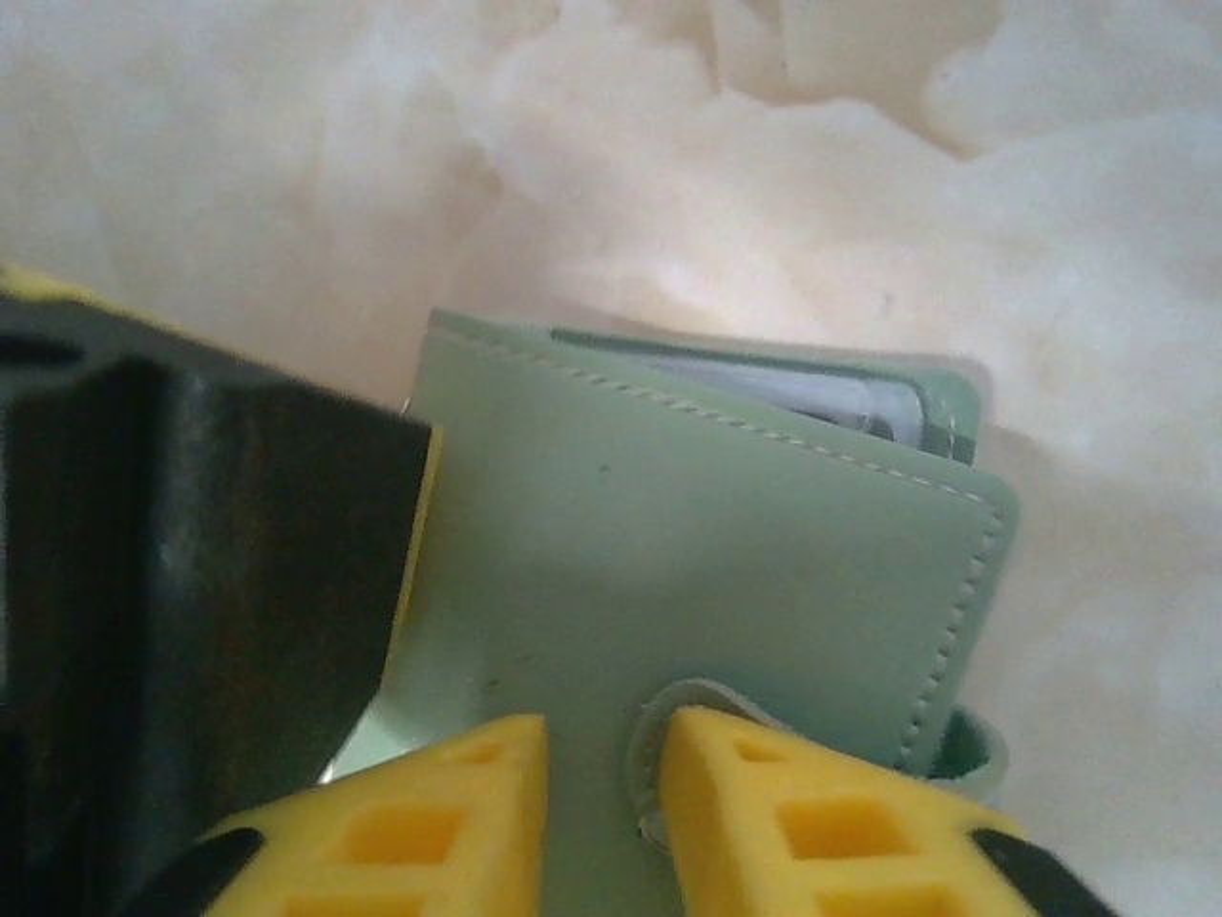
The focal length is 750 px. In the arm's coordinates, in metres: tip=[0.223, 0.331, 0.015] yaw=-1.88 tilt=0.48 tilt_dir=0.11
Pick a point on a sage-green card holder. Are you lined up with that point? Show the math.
Sage-green card holder: at (646, 526)
Where the gripper would land: (616, 750)
Offset right in the picture ≈ 0.004 m
Offset up in the picture ≈ 0.029 m
Picture right, in the arm's axes = (cos(yaw), sin(yaw)) = (cos(-1.88), sin(-1.88)) = (-0.304, -0.953)
Picture up, in the arm's axes = (-sin(yaw), cos(yaw)) = (0.953, -0.304)
Move = offset right × picture right + offset up × picture up = 0.004 × (-0.304, -0.953) + 0.029 × (0.953, -0.304) = (0.026, -0.013) m
Target = tip + move = (0.223, 0.331) + (0.026, -0.013) = (0.249, 0.318) m
Distance to move = √(0.026² + (-0.013)²) = 0.029 m
Lined up (within 0.02 m)? 0.029 ≥ 0.02, so no
